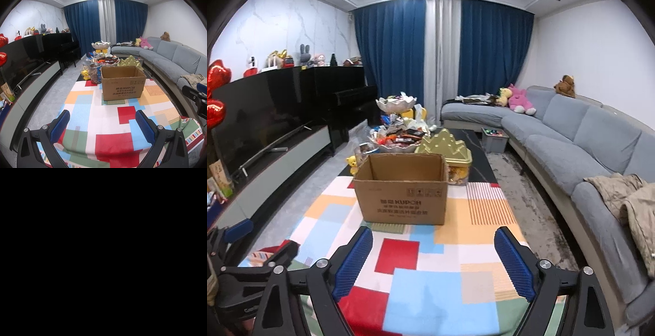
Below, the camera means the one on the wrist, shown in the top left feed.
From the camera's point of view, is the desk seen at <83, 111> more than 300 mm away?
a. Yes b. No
a.
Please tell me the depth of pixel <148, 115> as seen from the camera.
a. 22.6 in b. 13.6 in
b.
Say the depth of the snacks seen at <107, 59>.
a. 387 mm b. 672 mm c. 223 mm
b.
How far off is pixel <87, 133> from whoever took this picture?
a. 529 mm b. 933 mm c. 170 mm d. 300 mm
d.
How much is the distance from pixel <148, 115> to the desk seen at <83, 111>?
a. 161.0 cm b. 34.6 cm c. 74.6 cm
b.
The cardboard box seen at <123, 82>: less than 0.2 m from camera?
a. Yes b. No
b.
